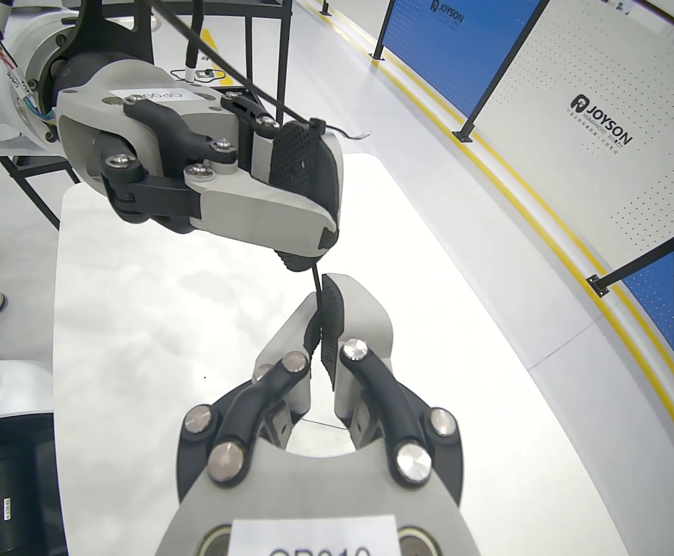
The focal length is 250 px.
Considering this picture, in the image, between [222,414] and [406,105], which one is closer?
[222,414]

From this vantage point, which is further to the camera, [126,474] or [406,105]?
[406,105]

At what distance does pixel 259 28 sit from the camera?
2.193 metres

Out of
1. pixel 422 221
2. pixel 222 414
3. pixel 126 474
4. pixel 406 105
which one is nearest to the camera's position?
pixel 222 414

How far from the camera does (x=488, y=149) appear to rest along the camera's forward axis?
168.4cm

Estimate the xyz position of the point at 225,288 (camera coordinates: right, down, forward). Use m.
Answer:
(-0.133, 0.010, 0.346)

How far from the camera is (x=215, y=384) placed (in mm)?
290

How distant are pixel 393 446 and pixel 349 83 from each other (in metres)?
2.546

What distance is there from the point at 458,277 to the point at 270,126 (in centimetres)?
42.7

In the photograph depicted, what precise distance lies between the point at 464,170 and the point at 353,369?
6.814 ft

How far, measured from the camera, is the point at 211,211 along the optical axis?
88 mm

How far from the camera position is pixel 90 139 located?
0.333ft

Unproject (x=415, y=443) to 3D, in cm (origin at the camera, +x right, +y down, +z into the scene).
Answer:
(2.2, 3.9, 6.1)

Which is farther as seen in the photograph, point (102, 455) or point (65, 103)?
point (102, 455)

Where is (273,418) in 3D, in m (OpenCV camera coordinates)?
(-0.015, 0.041, 0.078)

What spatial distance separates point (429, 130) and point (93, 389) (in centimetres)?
232.0

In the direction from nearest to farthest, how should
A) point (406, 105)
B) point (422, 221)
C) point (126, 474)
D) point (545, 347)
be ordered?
point (126, 474) → point (422, 221) → point (545, 347) → point (406, 105)

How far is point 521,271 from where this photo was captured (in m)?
1.397

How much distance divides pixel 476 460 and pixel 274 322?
30.4 centimetres

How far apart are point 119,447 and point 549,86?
2.169 m

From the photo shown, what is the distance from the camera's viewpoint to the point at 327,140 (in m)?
0.091

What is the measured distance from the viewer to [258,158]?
0.114m

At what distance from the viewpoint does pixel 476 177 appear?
1.722 m
